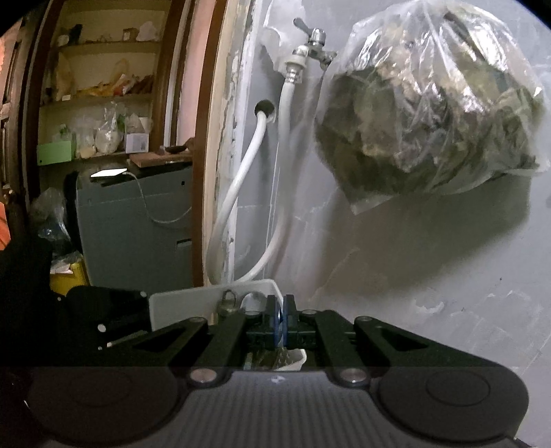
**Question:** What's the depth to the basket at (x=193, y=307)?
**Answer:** Around 21.0 centimetres.

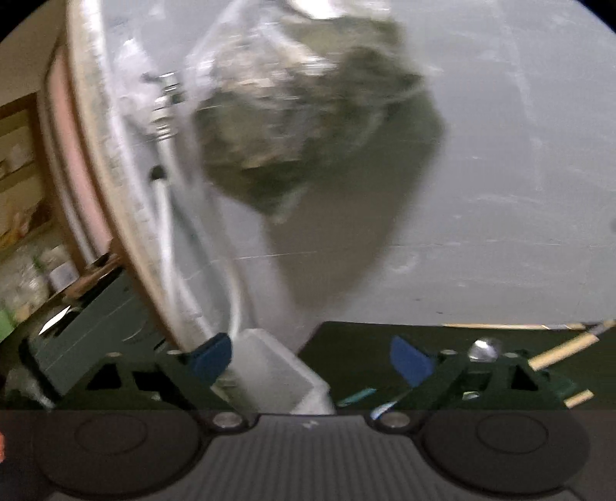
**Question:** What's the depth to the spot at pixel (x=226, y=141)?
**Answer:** Around 24.3 centimetres.

